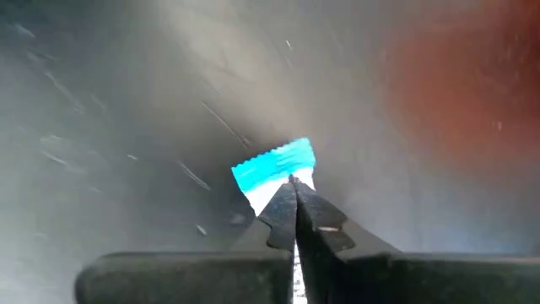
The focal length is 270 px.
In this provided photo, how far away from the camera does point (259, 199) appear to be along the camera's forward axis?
4.81 inches

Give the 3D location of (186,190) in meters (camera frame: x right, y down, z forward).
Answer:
(-0.039, 0.019, 0.129)

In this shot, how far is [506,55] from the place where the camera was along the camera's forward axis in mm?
147

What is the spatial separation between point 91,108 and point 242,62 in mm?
73

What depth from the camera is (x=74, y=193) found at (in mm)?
124

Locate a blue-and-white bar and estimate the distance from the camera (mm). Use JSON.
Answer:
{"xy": [276, 169], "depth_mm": 124}

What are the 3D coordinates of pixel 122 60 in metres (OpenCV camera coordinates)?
(-0.067, -0.041, 0.125)

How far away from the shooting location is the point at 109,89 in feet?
0.410

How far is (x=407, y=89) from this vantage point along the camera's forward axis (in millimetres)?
141

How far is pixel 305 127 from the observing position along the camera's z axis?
13.5cm

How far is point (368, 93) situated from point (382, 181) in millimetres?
45

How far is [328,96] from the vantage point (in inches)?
5.37

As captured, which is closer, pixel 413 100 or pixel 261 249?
pixel 261 249

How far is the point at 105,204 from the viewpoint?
0.411ft

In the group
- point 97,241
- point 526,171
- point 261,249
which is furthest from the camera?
point 526,171

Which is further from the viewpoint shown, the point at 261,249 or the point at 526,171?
the point at 526,171

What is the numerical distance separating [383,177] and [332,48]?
70 mm

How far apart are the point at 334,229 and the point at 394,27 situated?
0.120 m
